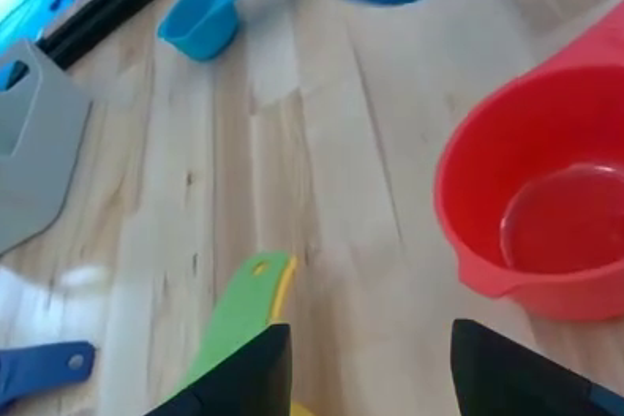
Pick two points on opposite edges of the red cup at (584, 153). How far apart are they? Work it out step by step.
Real size ≈ 10.6 cm
Edge pixels: (570, 318), (596, 23)
Apparent size = √((596 − 570)² + (318 − 23)²) = 296 px
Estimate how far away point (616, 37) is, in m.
0.18
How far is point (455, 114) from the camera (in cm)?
26.9
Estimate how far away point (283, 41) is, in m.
0.39
